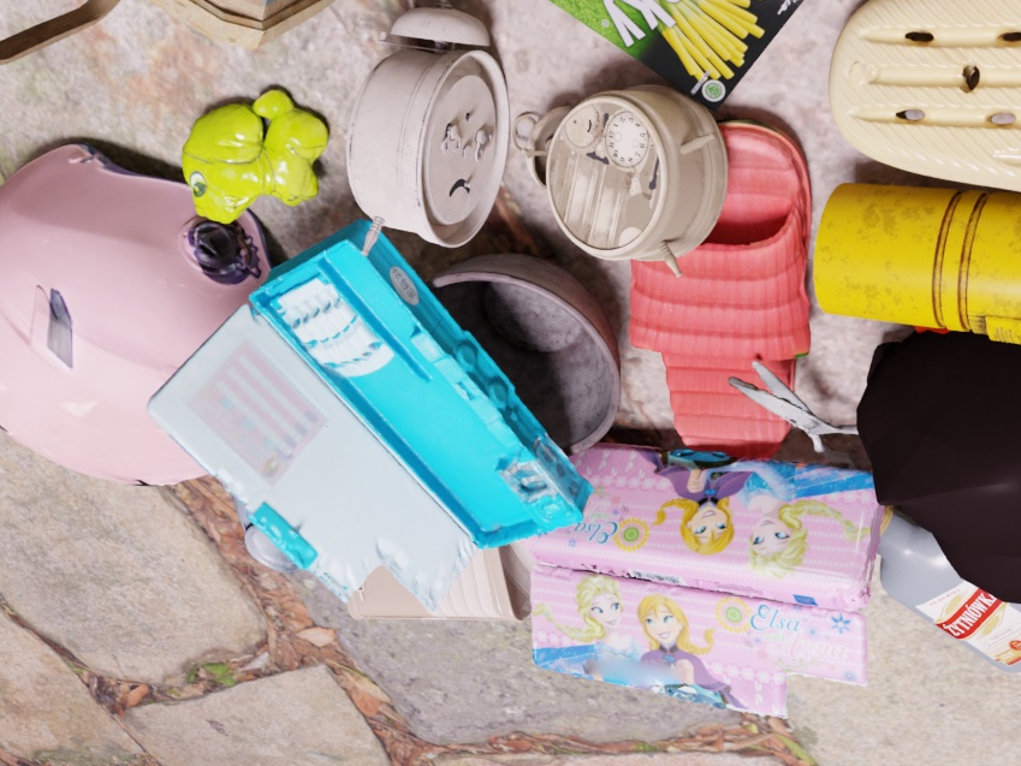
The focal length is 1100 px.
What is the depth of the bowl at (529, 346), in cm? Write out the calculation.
Edge pixels: (465, 259), (606, 432)
Real size across the line of sight ≈ 13.8 cm
Size in the image = sqrt((606 - 465)^2 + (432 - 259)^2) = 223 px
Distance = focal length * real size / size in the image = 1100 * 13.8 / 223 = 68.1 cm
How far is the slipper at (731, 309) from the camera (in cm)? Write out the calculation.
Edge pixels: (733, 121), (731, 455)
Real size across the line of sight ≈ 19.3 cm
Size in the image = sqrt((733 - 731)^2 + (455 - 121)^2) = 334 px
Distance = focal length * real size / size in the image = 1100 * 19.3 / 334 = 63.6 cm
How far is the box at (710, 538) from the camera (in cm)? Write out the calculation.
Edge pixels: (510, 544), (878, 544)
Real size across the line of sight ≈ 22.9 cm
Size in the image = 878 - 510 = 368 px
Distance = focal length * real size / size in the image = 1100 * 22.9 / 368 = 68.5 cm
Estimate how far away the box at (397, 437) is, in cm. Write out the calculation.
Edge pixels: (282, 263), (524, 539)
Real size across the line of sight ≈ 22.1 cm
Size in the image = sqrt((524 - 282)^2 + (539 - 263)^2) = 367 px
Distance = focal length * real size / size in the image = 1100 * 22.1 / 367 = 66.2 cm
